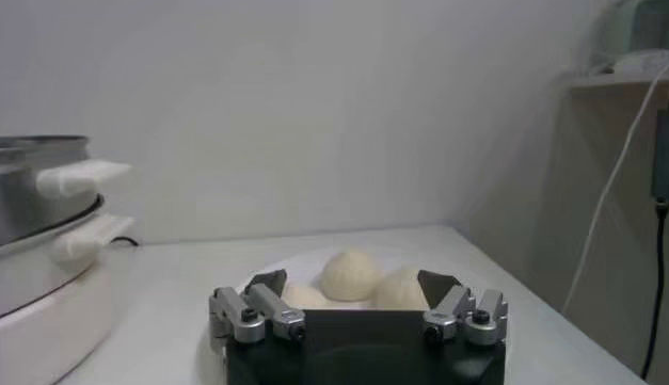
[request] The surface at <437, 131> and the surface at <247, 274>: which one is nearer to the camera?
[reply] The surface at <247, 274>.
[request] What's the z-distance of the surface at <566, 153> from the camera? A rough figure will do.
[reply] ~69 centimeters.
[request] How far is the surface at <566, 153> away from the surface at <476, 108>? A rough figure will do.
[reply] ~22 centimeters.
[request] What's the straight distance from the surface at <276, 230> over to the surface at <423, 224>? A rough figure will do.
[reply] ~29 centimeters.
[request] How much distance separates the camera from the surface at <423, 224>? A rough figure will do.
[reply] ~70 centimeters.
